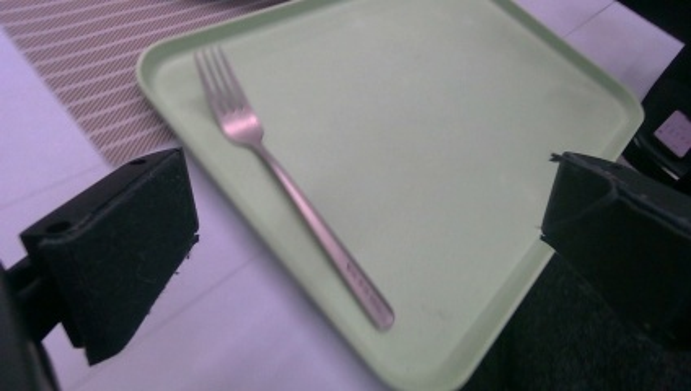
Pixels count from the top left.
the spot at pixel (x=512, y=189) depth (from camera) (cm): 25.7
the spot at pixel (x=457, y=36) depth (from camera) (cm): 34.1
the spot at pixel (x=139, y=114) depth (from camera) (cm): 21.2
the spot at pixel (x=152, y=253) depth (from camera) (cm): 7.2
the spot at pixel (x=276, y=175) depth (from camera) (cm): 21.2
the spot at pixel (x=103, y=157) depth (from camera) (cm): 19.3
